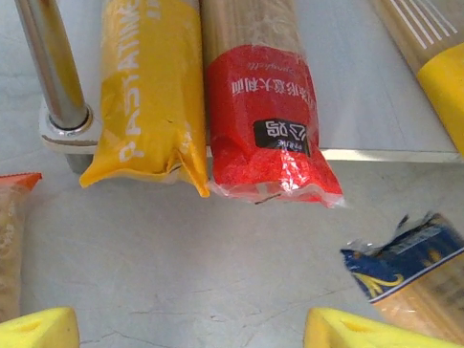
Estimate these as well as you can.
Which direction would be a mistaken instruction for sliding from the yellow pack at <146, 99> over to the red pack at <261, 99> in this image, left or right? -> Left.
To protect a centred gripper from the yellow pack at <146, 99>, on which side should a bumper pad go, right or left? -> Left.
